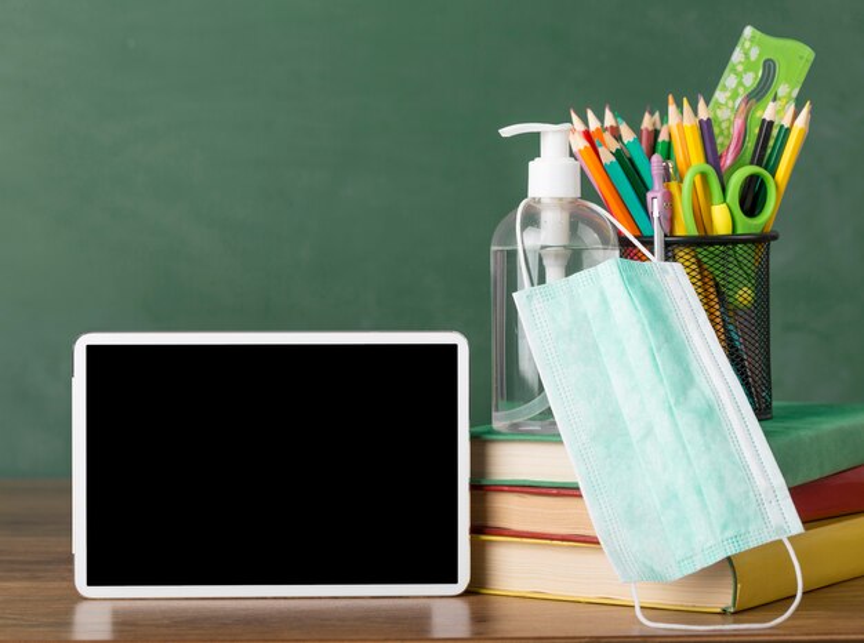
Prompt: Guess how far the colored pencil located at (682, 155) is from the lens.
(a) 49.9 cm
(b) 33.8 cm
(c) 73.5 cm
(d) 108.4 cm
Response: d

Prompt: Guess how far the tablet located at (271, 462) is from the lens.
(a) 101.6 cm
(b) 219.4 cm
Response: a

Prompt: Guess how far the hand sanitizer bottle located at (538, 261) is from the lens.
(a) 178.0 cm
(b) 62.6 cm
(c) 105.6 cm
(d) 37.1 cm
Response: c

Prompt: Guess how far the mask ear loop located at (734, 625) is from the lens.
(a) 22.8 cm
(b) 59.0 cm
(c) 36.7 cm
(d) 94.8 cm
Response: d

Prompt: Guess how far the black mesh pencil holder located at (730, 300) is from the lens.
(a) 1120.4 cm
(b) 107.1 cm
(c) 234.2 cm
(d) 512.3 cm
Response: b

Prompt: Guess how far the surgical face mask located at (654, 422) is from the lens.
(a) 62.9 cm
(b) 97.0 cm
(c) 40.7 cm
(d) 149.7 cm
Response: b

